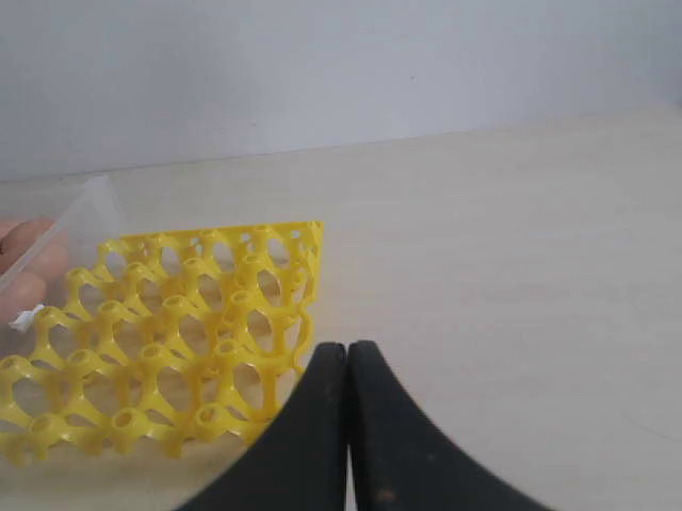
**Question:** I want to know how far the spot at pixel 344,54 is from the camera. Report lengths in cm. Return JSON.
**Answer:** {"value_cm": 65.1}

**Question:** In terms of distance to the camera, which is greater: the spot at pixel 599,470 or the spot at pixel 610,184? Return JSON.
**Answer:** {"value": "spot at pixel 610,184"}

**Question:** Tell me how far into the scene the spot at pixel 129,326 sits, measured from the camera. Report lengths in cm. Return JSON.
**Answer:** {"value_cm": 38.9}

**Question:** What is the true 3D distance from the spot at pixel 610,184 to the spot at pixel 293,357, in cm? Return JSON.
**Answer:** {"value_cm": 39.2}

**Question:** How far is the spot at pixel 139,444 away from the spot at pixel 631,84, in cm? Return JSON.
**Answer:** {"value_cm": 68.4}

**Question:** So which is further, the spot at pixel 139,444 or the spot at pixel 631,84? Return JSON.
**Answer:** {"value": "spot at pixel 631,84"}

